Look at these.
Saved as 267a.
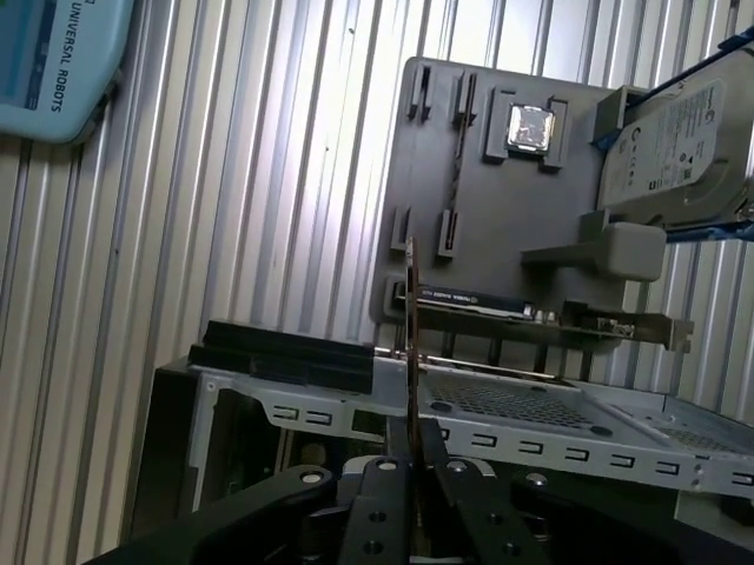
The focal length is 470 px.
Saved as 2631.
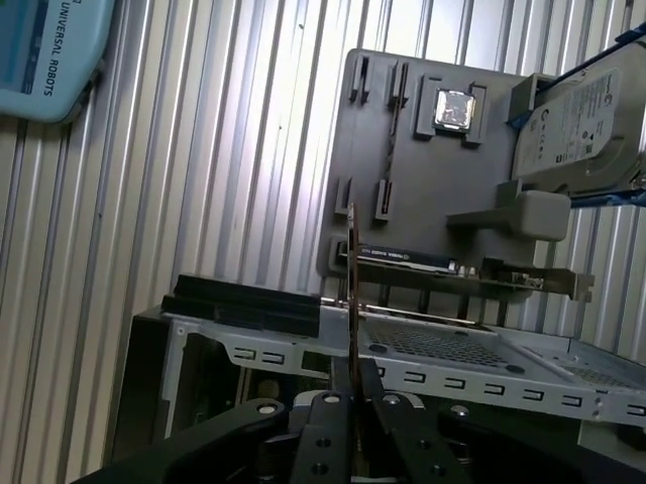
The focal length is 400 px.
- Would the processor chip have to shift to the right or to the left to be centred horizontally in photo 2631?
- left
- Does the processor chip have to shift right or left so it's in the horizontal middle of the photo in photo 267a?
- left
